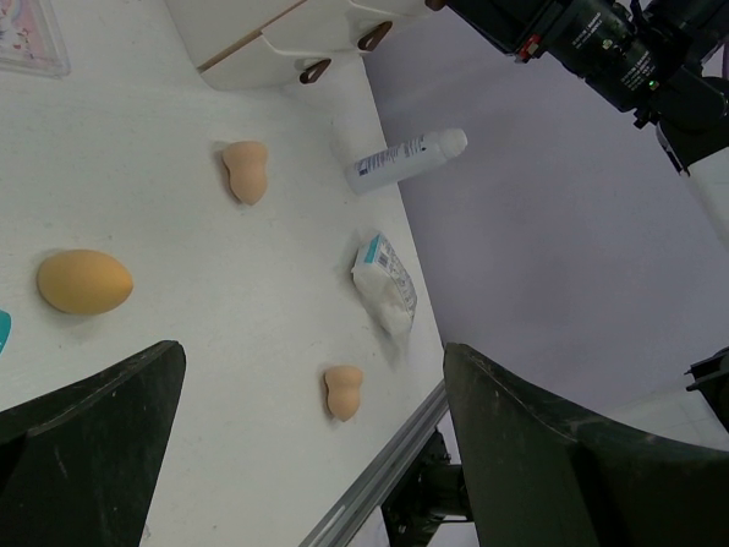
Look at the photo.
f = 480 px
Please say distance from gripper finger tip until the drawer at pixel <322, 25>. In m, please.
approx. 0.357 m
